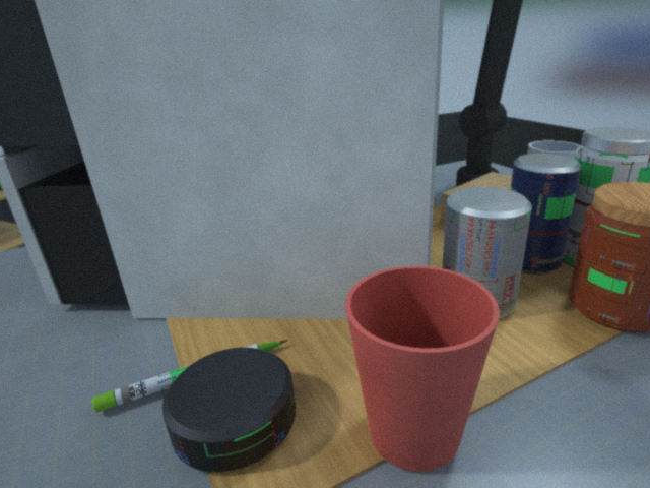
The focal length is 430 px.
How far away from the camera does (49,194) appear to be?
0.404 m

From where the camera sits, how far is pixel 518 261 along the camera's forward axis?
0.369m

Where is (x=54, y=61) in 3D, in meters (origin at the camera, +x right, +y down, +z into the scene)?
(-0.201, -0.136, 0.339)

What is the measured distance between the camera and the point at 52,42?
0.333 meters

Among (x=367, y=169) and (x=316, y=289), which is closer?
(x=367, y=169)

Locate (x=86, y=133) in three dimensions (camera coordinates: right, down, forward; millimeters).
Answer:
(-189, -88, 361)

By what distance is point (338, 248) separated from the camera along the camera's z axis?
0.379m

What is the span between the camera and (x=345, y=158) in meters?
0.343

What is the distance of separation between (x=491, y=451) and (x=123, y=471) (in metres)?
0.238

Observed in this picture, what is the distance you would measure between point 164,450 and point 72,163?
324 millimetres

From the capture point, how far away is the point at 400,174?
1.127ft

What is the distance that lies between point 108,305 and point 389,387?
0.355 m

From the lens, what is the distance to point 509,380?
1.060 ft

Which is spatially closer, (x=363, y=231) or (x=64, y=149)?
(x=363, y=231)

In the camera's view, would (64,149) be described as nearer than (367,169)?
No

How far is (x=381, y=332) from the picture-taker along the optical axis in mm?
289

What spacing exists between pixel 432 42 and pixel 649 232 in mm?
226
